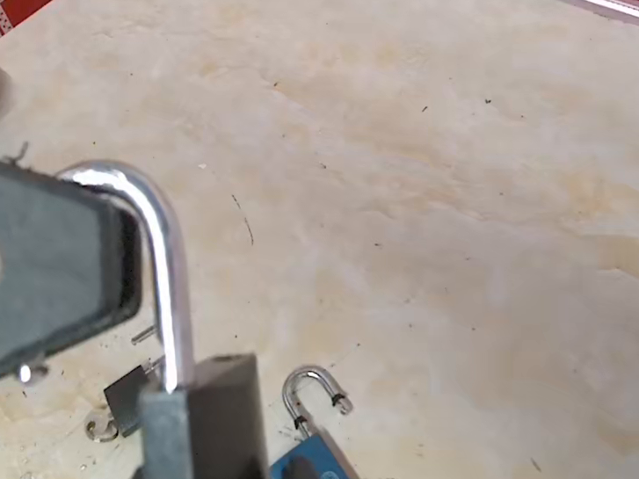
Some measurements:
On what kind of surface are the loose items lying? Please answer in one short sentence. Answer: The loose items are lying on a cream-coloured surface with a marbled pattern.
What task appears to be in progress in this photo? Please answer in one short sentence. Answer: The gripper appears to be handling a padlock.
Is point (98, 266) farther from the camera than point (548, 78)? Write 1 for yes and 0 for no. Answer: 0
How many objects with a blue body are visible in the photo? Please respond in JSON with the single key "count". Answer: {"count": 1}
Point (184, 146) and the open shackle @ (169, 269): which one is nearer to the camera? Answer: the open shackle @ (169, 269)
